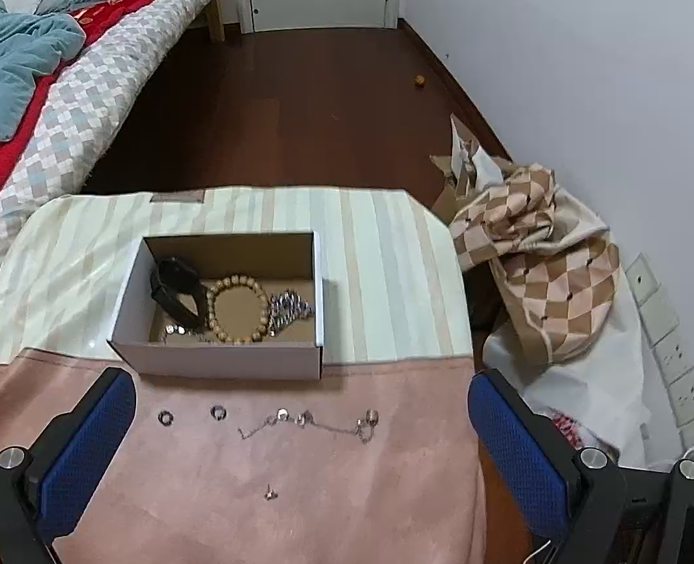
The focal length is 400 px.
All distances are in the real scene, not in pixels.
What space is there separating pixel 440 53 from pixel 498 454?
1906mm

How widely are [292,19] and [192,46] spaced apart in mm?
600

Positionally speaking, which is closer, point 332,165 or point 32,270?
point 32,270

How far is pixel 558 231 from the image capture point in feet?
2.416

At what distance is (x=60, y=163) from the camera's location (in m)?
0.531

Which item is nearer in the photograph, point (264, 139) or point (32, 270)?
point (32, 270)

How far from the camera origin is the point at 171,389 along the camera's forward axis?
339mm

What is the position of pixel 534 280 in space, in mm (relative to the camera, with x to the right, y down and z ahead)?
(382, 1, 754)

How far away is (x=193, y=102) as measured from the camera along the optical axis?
1461 millimetres

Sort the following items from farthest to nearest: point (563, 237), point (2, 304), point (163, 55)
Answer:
point (163, 55) → point (563, 237) → point (2, 304)

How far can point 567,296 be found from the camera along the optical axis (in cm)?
69.7

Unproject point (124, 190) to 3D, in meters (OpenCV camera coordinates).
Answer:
(-0.713, -0.292, 1.126)

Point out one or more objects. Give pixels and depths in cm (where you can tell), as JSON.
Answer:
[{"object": "thin silver chain", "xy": [303, 423]}, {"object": "wooden bead bracelet", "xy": [238, 308]}, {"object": "open white cardboard box", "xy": [225, 358], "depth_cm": 31.2}, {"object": "silver metal band", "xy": [291, 308]}, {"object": "cloth-covered bench", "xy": [238, 563], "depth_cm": 25.5}, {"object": "black watch", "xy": [173, 293]}]

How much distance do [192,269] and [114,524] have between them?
0.863 ft

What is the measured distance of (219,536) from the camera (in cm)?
26.7

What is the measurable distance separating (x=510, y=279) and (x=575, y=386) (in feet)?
0.859

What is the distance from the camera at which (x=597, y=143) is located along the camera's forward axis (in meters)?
0.752

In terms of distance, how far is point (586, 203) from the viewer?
32.95 inches
